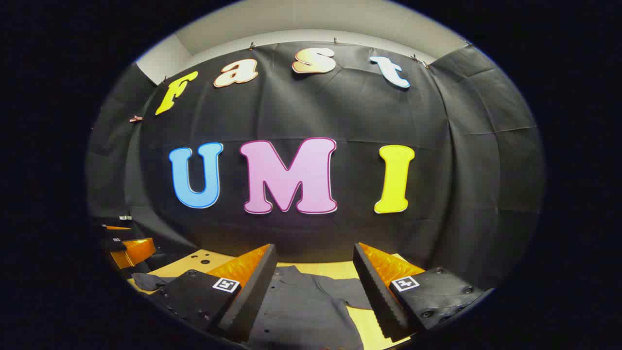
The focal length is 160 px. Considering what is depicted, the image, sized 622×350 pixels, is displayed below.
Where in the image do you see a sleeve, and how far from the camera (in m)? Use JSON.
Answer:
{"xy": [352, 294], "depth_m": 0.372}

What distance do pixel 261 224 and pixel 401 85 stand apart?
3.227ft

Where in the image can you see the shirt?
[301,306]

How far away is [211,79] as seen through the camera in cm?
50.3

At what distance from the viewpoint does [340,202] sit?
56.8 centimetres

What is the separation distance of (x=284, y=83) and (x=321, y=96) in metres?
0.17

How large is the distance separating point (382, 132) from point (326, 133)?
9.19 inches

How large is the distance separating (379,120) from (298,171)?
407 mm

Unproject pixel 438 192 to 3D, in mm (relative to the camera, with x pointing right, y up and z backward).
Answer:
(634, -75, -595)

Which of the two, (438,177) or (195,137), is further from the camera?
(438,177)

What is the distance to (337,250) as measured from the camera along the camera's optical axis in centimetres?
59.4

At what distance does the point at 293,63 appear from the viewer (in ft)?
1.69

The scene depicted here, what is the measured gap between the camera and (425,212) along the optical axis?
0.60m

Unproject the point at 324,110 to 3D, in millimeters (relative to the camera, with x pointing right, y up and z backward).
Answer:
(48, 293, -536)

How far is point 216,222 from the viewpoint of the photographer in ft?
1.81

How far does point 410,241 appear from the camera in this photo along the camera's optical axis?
62.2cm

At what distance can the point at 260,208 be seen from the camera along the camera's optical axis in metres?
0.54

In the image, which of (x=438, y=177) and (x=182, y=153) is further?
(x=438, y=177)
